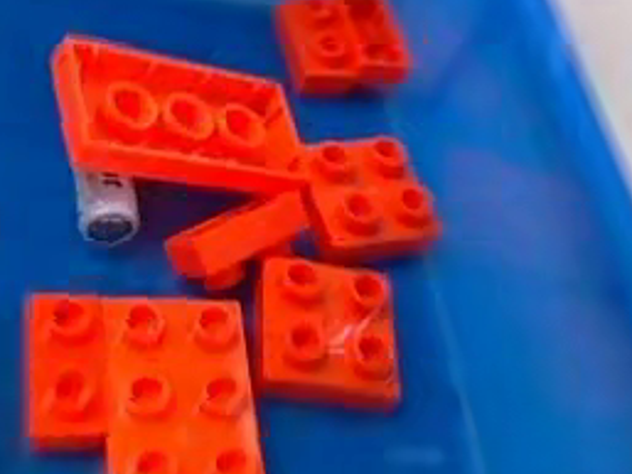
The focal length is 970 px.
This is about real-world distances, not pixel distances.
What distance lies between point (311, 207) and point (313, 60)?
0.052 metres

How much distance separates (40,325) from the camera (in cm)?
19.9

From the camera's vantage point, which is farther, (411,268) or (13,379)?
(411,268)

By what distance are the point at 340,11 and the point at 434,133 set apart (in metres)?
0.050

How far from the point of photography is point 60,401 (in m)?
0.191

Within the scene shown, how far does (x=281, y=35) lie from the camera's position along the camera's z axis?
28.4 centimetres

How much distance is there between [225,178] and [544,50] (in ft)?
0.259

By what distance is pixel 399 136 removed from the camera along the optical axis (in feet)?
0.918

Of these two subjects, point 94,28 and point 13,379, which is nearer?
point 13,379

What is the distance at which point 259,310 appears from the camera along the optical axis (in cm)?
22.1

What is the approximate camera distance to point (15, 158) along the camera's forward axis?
225mm

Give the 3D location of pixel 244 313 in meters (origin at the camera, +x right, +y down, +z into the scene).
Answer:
(-0.017, 0.017, 0.226)

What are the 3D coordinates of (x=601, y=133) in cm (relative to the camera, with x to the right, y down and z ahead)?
(6.0, -2.2, 21.5)

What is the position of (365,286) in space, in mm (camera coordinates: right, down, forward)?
(11, 11, 234)

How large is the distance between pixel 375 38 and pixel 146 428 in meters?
0.140

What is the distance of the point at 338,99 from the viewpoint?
0.281m

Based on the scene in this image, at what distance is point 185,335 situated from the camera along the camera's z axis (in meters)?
0.208

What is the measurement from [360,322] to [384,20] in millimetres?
103

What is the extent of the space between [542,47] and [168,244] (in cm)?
9.7

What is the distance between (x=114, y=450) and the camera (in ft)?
0.620
